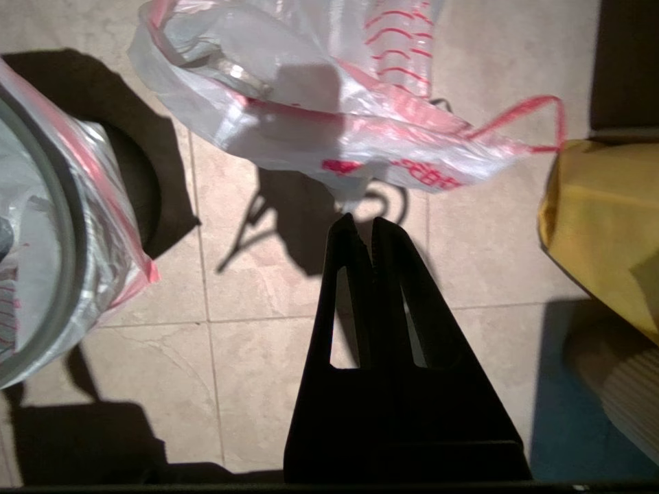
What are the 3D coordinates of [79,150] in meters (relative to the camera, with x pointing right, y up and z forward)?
(-0.173, 0.067, 0.306)

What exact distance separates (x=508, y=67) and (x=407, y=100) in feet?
0.887

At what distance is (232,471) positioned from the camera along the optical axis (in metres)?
0.678

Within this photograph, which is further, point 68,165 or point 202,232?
point 202,232

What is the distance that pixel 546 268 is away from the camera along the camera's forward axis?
0.635m

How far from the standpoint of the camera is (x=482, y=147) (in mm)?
331

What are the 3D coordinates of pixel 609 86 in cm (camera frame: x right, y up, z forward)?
(36.4, 20.8, 56.4)

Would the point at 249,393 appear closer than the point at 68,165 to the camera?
No

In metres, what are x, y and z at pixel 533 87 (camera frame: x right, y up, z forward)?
(0.263, 0.206, 0.562)

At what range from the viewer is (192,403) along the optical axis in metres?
0.644

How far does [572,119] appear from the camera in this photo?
577 mm

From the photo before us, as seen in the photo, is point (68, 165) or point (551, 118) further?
point (551, 118)

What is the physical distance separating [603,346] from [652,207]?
25.1cm

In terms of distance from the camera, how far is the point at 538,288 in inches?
25.31

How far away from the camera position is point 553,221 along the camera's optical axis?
23.59 inches

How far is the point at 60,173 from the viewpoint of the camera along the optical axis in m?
0.292

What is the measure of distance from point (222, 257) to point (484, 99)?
40.0 cm

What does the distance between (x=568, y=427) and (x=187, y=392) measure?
603 mm

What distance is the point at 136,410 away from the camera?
0.641 metres

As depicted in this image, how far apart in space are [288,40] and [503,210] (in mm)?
383

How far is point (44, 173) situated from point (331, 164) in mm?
197
